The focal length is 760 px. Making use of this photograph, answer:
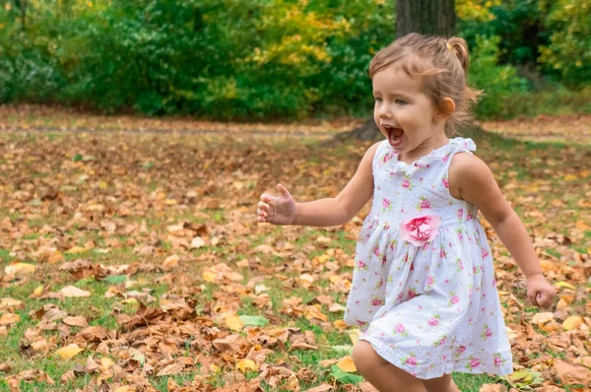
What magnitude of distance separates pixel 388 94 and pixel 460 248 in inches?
21.9

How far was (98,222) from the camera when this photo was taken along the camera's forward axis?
6.80 meters

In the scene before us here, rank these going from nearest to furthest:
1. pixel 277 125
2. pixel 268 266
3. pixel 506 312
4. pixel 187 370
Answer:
pixel 187 370 < pixel 506 312 < pixel 268 266 < pixel 277 125

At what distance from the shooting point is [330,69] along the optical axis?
842 inches

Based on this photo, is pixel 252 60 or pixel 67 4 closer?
pixel 252 60

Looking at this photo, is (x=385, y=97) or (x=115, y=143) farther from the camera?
(x=115, y=143)

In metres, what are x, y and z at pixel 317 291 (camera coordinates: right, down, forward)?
(0.14, 0.59, 4.70)

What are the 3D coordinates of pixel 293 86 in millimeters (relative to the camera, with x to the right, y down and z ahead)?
(-67, -2977, 20484)

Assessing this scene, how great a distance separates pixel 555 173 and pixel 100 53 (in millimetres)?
14053

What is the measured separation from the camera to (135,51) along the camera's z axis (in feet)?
64.6

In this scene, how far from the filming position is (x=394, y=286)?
251 cm

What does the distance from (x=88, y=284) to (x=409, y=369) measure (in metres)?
2.95

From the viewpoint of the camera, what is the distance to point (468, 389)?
316 centimetres

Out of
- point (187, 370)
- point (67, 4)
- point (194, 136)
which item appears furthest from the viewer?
point (67, 4)

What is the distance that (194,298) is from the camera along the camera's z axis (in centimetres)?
436

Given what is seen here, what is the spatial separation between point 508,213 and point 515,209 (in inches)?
204

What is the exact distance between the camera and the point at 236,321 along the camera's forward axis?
12.8 ft

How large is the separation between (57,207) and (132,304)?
3.62 m

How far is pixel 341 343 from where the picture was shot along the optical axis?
3.74 m

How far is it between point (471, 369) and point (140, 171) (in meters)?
8.03

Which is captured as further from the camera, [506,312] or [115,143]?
[115,143]

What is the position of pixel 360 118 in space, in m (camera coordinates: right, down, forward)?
(1.81, -2.17, 21.19)

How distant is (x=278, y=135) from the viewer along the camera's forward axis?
16.3 metres
